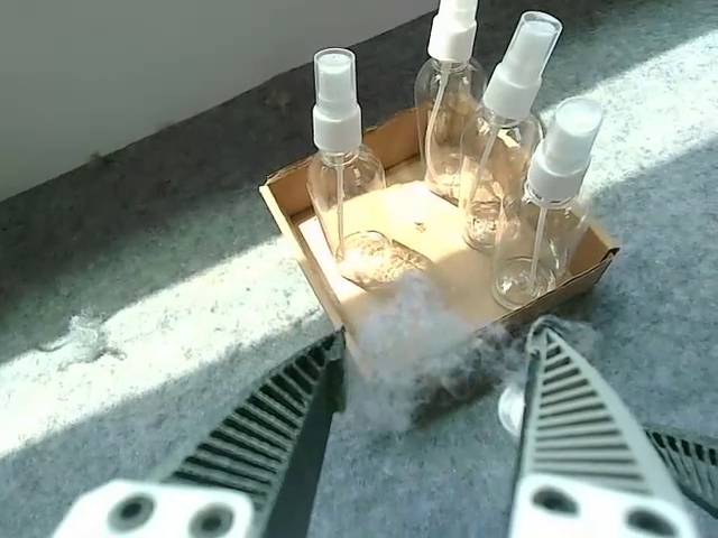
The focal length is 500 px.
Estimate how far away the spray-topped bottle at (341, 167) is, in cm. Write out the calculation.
Physical size ≈ 3.5 cm
Edge pixels: (308, 170), (380, 164)
Size in the image = √((380 − 308)² + (170 − 164)²) = 72 px
Depth = focal length × physical size ÷ size in the image = 500 × 3.5 ÷ 72 = 24.3 cm
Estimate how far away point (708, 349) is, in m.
0.267
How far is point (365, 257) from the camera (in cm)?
30.1
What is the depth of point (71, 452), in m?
0.289
